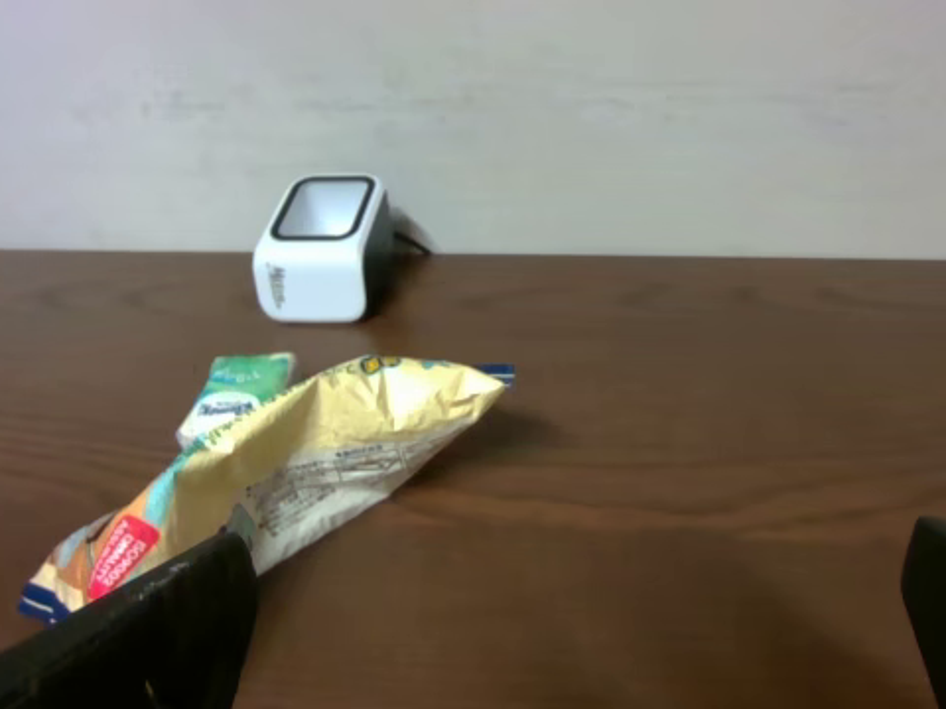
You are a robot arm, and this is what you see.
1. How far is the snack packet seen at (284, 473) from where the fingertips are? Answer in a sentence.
The gap from the gripper tips to the snack packet seen at (284, 473) is around 23 cm.
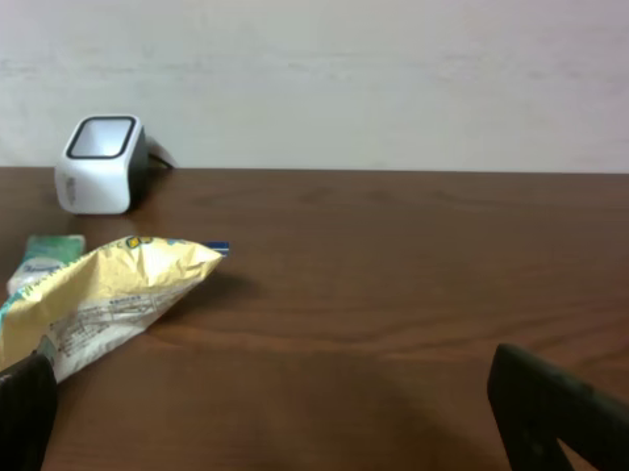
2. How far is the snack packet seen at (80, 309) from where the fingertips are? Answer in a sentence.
The gap from the gripper tips to the snack packet seen at (80, 309) is around 22 cm.
